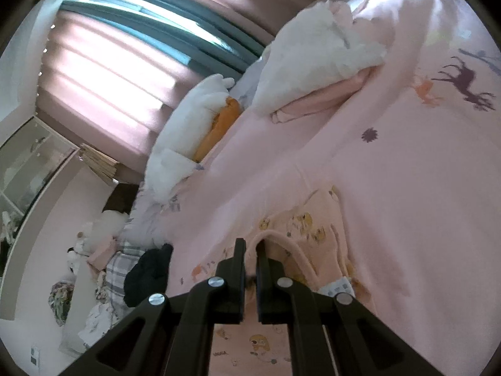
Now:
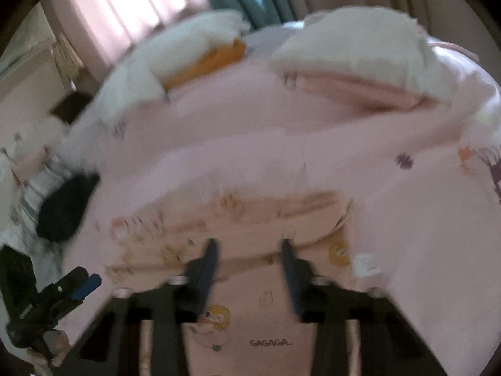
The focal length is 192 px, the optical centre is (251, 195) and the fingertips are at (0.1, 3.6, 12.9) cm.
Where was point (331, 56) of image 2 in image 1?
[284, 88]
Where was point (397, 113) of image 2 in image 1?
[354, 96]
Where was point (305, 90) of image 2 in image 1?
[287, 119]
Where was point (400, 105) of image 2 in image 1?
[352, 89]
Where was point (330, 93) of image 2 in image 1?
[304, 111]
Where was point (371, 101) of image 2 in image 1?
[331, 100]
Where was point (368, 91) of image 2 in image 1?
[324, 95]
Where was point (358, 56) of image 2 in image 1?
[299, 77]
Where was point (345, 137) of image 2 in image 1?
[322, 141]
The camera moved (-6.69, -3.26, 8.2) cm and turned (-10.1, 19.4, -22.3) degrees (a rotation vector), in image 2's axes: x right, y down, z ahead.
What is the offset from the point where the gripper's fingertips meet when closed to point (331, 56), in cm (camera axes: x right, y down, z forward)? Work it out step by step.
In image 1: (284, 88)
Lens distortion: too large to triangulate
Estimated depth ≈ 19.9 cm
Right of the camera ≈ 11.3 cm
Down from the camera ≈ -19.4 cm
From the fingertips = (right, down, depth) - fingertips = (11.3, -19.4, 19.9) - (0.1, 3.6, 12.9) = (11.2, -23.0, 7.0) cm
Between the fingers? no
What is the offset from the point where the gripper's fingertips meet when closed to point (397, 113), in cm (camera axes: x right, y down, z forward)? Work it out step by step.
In image 1: (354, 96)
Lens distortion: too large to triangulate
Estimated depth ≈ 18.8 cm
Right of the camera ≈ 20.0 cm
Down from the camera ≈ -11.2 cm
From the fingertips = (right, down, depth) - fingertips = (20.0, -11.2, 18.8) - (0.1, 3.6, 12.9) = (19.9, -14.8, 5.9) cm
Between the fingers? no
